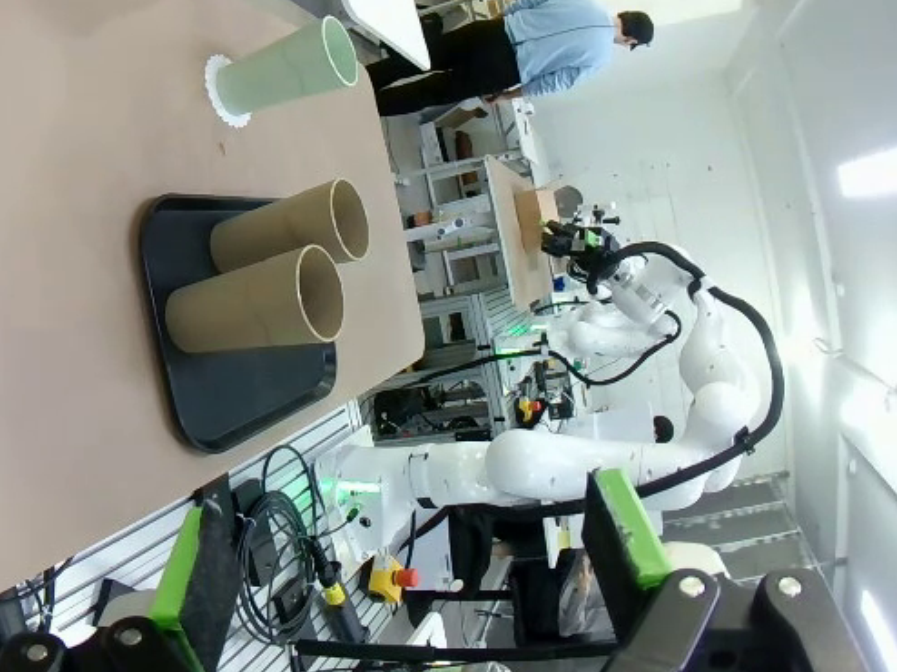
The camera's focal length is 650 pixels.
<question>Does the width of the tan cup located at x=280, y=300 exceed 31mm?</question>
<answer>yes</answer>
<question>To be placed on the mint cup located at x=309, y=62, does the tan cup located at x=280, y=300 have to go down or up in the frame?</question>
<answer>up</answer>
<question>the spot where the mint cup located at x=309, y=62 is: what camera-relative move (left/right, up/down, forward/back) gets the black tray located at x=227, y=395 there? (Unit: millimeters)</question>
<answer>right 84mm; up 366mm; forward 15mm</answer>
